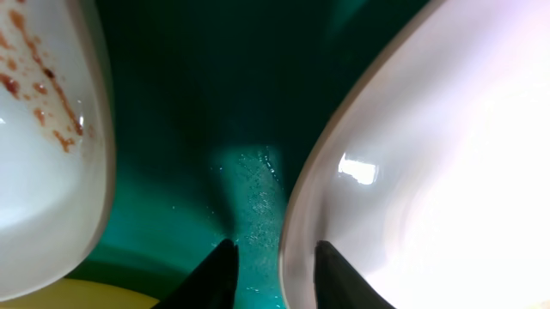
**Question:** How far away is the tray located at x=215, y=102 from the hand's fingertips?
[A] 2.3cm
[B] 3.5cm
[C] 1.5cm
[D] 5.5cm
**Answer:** [D]

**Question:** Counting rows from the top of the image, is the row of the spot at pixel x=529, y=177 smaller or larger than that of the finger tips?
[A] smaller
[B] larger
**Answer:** [A]

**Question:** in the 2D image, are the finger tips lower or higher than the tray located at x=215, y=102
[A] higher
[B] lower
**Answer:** [B]

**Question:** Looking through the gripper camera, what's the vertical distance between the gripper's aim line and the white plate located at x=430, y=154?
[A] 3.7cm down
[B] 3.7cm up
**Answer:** [B]

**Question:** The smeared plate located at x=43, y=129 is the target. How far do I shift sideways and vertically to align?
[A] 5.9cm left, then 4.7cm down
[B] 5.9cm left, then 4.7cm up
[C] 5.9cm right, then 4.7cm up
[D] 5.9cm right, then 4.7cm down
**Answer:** [B]

